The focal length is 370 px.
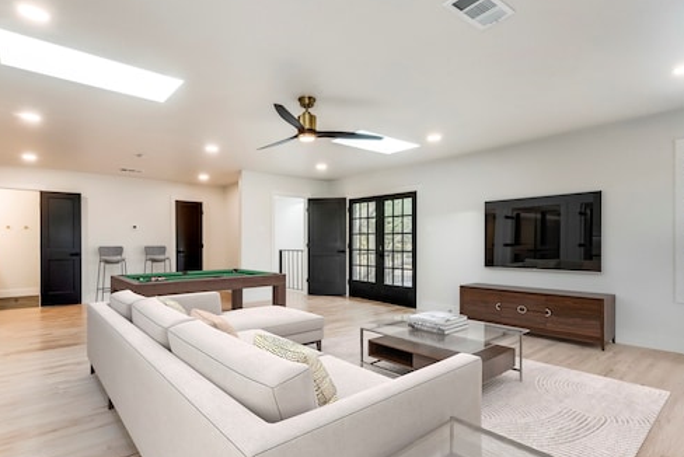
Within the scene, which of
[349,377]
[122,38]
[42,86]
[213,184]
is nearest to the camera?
[349,377]

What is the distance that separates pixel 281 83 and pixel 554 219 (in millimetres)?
4018

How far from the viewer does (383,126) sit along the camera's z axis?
4.66 m

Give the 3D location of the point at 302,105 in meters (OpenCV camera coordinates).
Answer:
(-0.42, -1.19, 3.70)

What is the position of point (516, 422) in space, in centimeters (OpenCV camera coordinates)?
(113, 129, 249)

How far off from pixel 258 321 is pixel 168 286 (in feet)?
4.70

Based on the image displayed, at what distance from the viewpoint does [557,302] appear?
4.61 meters

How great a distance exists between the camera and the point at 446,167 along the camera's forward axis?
6.51m

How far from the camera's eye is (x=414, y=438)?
1.40 metres

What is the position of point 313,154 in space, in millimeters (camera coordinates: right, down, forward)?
(-498, -1145, 5939)

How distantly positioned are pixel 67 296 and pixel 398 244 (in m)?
6.43

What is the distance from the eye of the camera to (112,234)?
7075mm

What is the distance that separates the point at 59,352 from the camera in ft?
11.7

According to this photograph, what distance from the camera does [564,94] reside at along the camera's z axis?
3.85 meters

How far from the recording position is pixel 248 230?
275 inches

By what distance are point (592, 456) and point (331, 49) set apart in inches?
119

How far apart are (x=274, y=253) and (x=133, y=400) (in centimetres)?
568

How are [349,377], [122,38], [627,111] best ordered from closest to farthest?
[349,377] → [122,38] → [627,111]

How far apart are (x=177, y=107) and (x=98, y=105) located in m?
0.79

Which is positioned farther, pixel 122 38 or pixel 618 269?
pixel 618 269

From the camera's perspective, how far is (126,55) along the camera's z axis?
2695 millimetres

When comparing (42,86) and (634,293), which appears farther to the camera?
(634,293)

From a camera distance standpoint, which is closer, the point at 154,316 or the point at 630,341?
the point at 154,316
